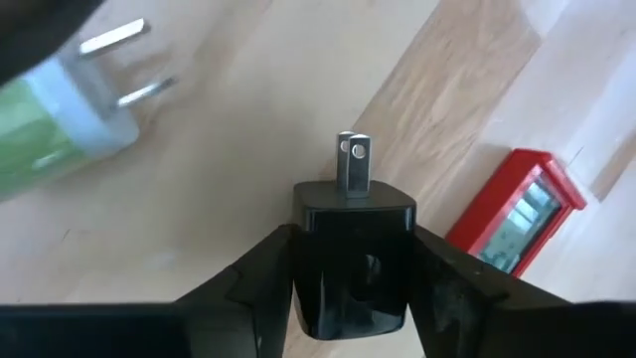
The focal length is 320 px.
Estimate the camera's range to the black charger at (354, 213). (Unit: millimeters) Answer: 86 mm
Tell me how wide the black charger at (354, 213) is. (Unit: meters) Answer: 0.031 m
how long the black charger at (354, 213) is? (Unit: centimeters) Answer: 5.9 cm
